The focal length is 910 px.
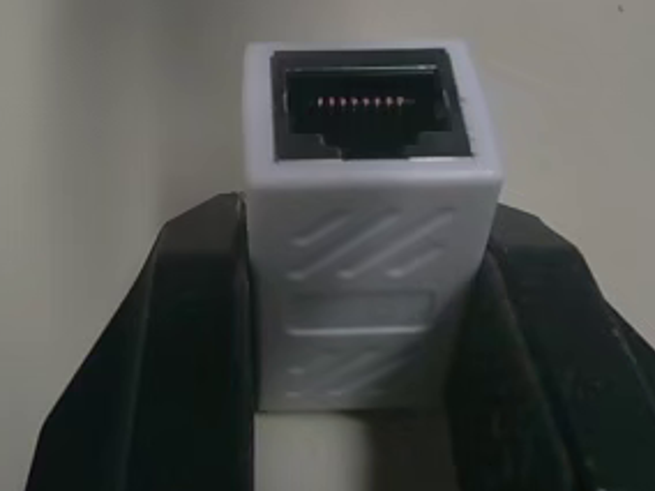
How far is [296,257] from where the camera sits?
78 millimetres

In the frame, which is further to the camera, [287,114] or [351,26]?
[351,26]

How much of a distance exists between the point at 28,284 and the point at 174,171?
0.075 feet

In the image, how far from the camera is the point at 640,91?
134 millimetres

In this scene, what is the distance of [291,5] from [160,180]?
39 millimetres

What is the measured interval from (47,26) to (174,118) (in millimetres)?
25

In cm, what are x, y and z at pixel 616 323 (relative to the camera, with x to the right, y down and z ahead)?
(2.2, 0.6, 7.3)

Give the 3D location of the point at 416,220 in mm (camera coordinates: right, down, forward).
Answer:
(7, -2, 76)

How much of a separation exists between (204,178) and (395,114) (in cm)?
4.0

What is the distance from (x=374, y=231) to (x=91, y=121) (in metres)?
0.054

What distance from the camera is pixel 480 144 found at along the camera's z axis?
2.95 inches

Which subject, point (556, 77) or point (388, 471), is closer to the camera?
point (388, 471)

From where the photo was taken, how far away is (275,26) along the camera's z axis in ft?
0.430

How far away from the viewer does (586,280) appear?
0.255ft

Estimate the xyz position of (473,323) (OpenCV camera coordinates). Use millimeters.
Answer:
(13, 7, 82)

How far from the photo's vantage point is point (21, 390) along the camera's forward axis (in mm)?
94

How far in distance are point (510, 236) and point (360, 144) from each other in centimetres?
1.7

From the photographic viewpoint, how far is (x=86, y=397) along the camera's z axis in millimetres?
68

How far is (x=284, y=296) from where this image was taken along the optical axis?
8.2 cm

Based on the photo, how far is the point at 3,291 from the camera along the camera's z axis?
100 millimetres
